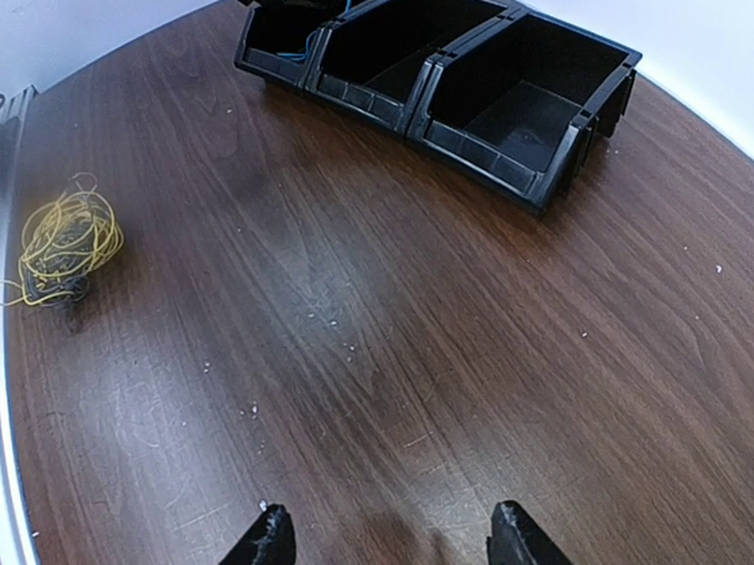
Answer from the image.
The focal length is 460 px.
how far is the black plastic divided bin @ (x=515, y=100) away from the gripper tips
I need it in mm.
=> roughly 402 millimeters
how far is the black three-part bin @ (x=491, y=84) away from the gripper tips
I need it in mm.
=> roughly 380 millimeters
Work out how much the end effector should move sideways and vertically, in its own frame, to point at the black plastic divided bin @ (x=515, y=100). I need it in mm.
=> right: 121 millimeters, then up: 86 millimeters
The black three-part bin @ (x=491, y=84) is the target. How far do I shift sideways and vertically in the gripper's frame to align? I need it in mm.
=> right: 92 millimeters, then up: 99 millimeters
